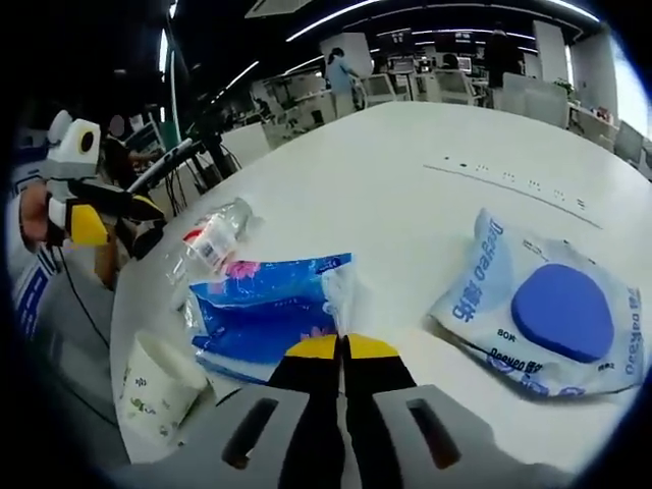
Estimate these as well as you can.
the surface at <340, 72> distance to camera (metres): 2.60
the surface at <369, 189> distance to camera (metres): 0.27
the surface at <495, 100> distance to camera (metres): 1.47
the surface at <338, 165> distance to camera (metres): 0.36
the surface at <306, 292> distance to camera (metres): 0.14
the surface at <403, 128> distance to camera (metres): 0.45
